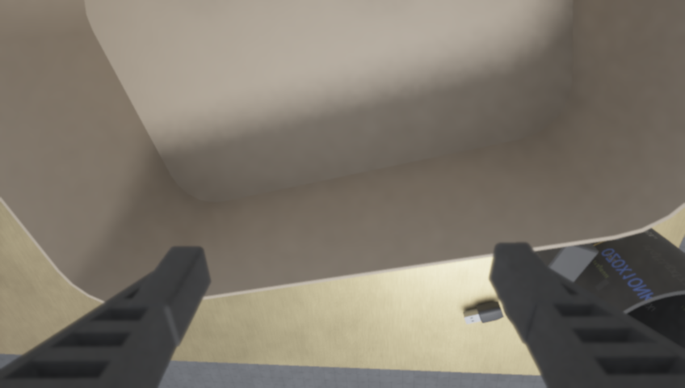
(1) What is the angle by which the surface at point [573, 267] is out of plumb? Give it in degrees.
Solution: 90°
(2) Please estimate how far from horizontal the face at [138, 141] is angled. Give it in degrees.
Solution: 90°
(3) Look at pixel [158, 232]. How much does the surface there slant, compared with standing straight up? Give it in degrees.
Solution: 0°
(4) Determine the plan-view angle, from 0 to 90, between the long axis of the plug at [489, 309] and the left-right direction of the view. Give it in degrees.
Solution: 24°
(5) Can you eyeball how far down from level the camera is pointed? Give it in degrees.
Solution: 61°
